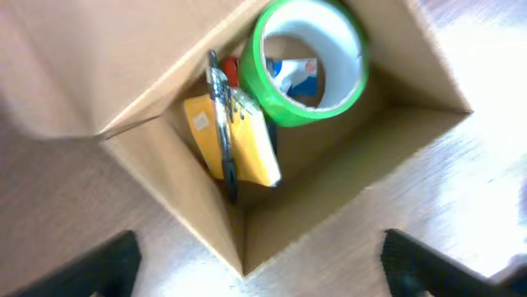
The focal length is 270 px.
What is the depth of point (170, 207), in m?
0.176
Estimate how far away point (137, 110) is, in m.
0.169
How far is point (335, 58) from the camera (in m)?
0.222
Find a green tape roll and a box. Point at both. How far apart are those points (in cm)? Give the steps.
Green tape roll: pixel (315, 21), depth ≈ 20.4 cm
Box: pixel (103, 62), depth ≈ 15.9 cm
Gap across the image ≈ 14.3 cm
Depth gap = 20.4 − 15.9 = 4.5 cm
Total distance = √(gap across the image² + depth gap²) = √(14.3² + 4.5²) = 15.0 cm
